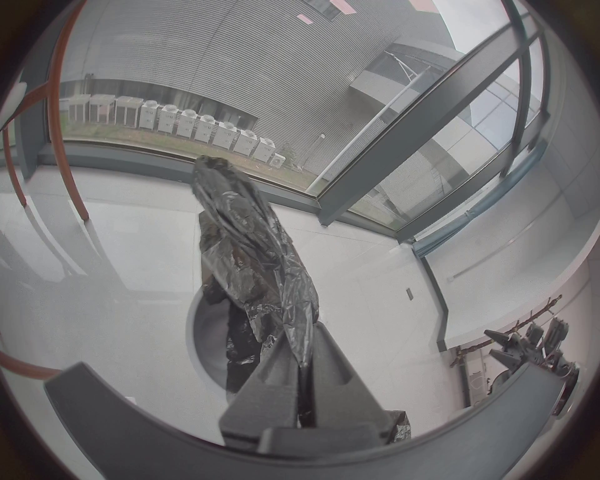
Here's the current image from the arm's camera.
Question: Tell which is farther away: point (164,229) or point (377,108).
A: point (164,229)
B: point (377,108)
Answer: B

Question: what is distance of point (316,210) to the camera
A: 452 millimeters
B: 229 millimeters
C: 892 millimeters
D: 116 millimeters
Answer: C

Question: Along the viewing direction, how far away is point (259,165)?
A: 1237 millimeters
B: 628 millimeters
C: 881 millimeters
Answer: B

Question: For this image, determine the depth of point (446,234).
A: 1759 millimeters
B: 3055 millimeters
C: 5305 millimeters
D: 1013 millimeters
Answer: A

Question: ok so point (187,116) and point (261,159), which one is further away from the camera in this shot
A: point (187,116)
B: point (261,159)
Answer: B

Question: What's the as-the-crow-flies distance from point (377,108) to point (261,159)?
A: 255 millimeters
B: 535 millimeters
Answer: B

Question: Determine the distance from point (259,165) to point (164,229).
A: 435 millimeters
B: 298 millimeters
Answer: A

